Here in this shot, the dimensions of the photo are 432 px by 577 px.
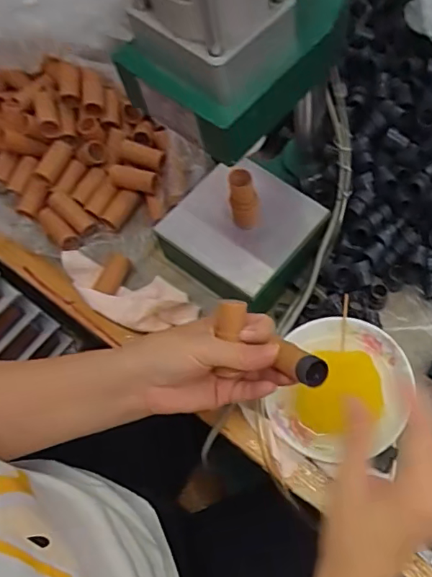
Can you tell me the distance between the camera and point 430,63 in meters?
0.501

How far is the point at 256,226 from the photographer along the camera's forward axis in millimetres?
489

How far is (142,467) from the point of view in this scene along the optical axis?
2.164 ft

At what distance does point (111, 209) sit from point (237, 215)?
0.521 ft

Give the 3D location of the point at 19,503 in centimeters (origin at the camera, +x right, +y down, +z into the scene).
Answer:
(-10.4, 12.2, 28.4)

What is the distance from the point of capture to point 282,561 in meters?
0.540

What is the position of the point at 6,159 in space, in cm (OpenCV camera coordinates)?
(-20.7, -12.4, 61.0)

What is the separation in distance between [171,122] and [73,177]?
0.267 meters

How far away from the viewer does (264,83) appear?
12.75 inches

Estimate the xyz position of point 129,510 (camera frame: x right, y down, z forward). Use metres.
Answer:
(-0.071, 0.197, 0.428)

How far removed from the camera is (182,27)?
0.308m

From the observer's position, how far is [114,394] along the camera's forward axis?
1.223 ft

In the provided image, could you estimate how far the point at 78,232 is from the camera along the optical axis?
0.569 metres

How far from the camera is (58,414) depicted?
38.1 centimetres

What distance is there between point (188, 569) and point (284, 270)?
14.20 inches

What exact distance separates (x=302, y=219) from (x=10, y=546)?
1.146 ft

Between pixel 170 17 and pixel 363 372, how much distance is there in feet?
0.979
